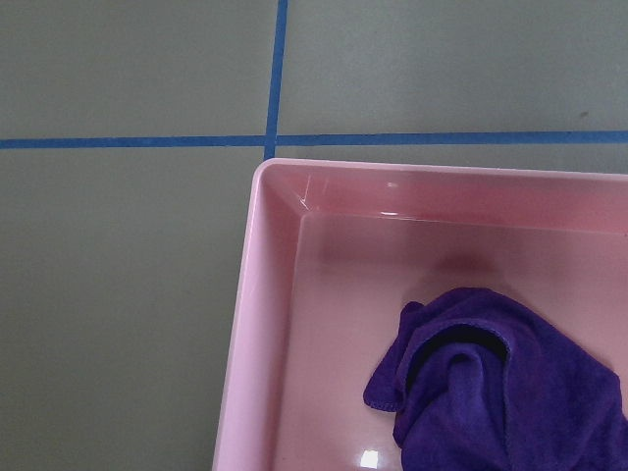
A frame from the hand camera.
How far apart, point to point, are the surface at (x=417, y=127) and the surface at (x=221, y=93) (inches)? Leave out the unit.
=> 7.3
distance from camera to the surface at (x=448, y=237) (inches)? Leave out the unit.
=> 14.2
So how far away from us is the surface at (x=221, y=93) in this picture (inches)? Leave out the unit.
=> 16.9
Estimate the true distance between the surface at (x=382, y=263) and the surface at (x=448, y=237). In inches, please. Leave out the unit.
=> 2.2
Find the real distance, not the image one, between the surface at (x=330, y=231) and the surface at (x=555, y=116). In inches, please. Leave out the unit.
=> 8.1
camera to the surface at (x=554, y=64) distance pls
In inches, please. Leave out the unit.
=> 14.8
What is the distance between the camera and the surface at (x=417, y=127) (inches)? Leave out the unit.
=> 15.2
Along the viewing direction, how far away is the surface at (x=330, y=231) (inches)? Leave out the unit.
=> 15.0
